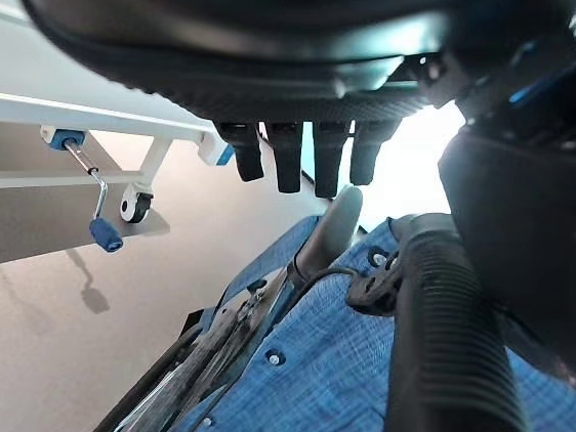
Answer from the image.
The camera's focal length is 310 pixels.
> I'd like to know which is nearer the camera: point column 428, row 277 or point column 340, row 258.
point column 428, row 277
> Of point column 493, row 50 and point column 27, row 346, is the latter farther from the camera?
yes
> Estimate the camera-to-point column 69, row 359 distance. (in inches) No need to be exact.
23 inches
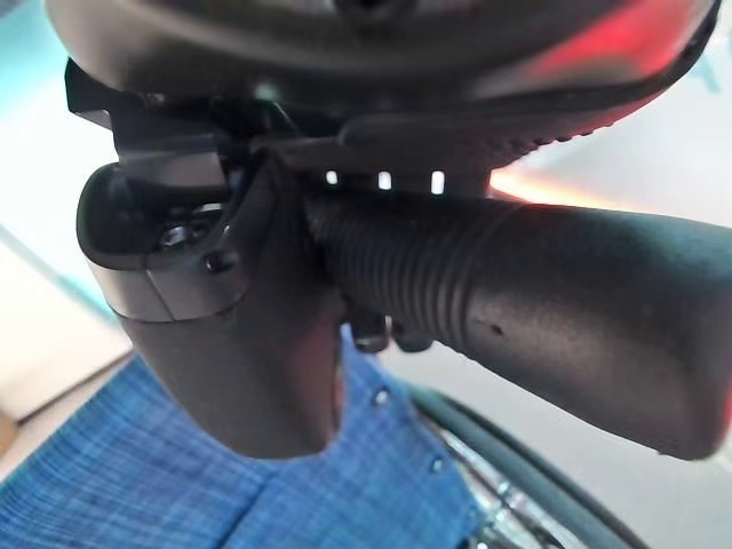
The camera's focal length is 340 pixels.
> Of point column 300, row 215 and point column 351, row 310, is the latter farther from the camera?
yes
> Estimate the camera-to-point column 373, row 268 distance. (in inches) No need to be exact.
3 inches
